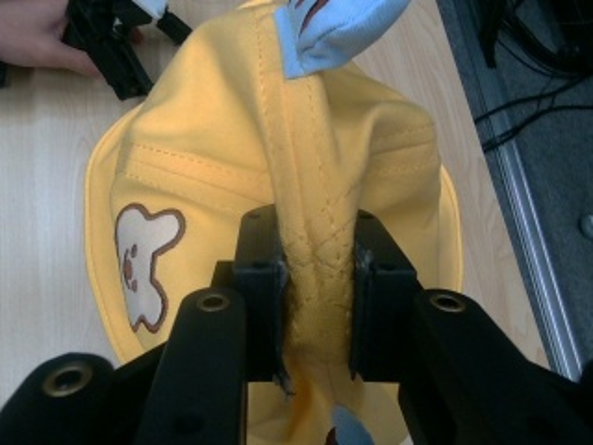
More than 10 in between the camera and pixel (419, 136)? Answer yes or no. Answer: No.
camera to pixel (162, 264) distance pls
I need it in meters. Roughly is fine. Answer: Roughly 0.12 m.
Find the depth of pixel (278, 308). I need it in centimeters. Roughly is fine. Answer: Roughly 8 cm.
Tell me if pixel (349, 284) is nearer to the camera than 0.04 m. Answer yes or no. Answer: No.
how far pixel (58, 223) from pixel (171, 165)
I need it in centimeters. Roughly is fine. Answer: Roughly 32 cm.
